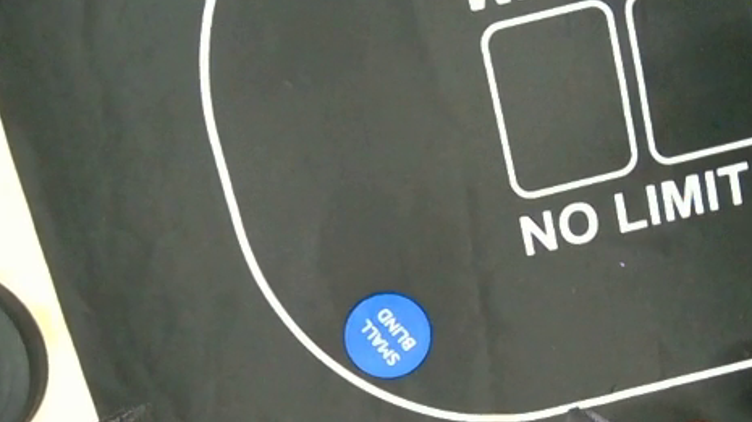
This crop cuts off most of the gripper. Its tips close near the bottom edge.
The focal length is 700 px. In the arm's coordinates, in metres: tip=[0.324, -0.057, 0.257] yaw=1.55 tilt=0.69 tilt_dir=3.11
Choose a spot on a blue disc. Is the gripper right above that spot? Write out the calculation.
Blue disc: at (387, 335)
Going straight down, the gripper lands at: (373, 283)
Gap right in the picture ≈ 0.008 m
Gap up in the picture ≈ -0.029 m
Picture right, in the arm's axes = (cos(yaw), sin(yaw)) = (cos(1.55), sin(1.55)) = (0.021, 1.000)
Picture up, in the arm's axes = (-sin(yaw), cos(yaw)) = (-1.000, 0.021)
Move = gap right * picture right + gap up * picture up = 0.008 * (0.021, 1.000) + (-0.029) * (-1.000, 0.021) = (0.029, 0.007) m
Goal = tip + move = (0.324, -0.057) + (0.029, 0.007) = (0.353, -0.050) m
Distance to move = sqrt(0.029^2 + 0.007^2) = 0.030 m
Lined up (within 0.02 m)? 0.030 >= 0.02, so no
